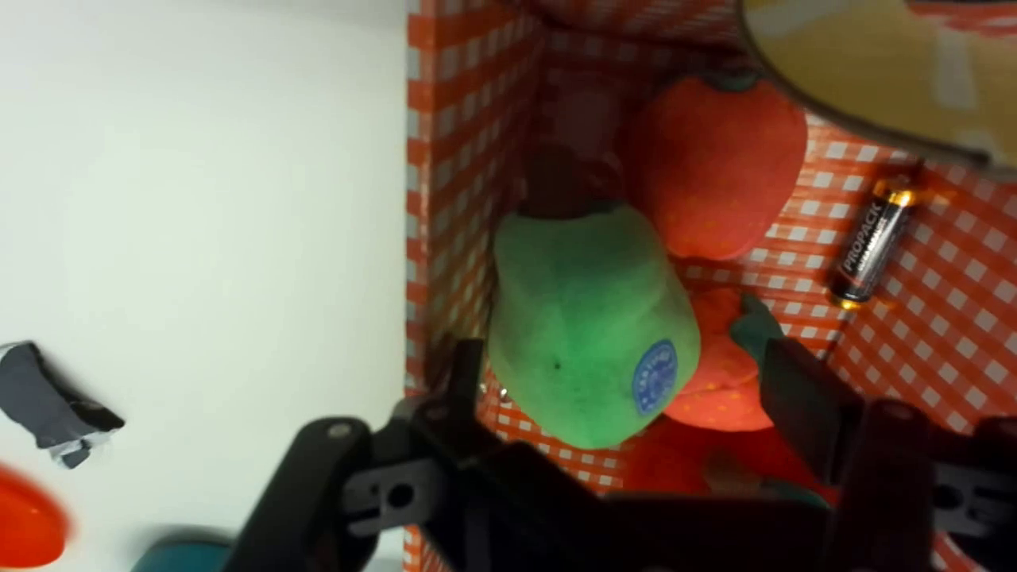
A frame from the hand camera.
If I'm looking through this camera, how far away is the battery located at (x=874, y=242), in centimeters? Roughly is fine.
The distance from the camera to the battery located at (x=874, y=242) is 20 cm.

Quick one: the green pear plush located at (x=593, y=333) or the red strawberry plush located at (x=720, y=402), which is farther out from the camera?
In this photo, of the red strawberry plush located at (x=720, y=402) and the green pear plush located at (x=593, y=333), the more distant one is the red strawberry plush.

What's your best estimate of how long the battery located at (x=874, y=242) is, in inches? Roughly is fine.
The maximum extent of the battery located at (x=874, y=242) is roughly 2 in.

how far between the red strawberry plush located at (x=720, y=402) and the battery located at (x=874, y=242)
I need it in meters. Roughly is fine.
The Euclidean distance from the red strawberry plush located at (x=720, y=402) to the battery located at (x=874, y=242) measures 0.08 m.

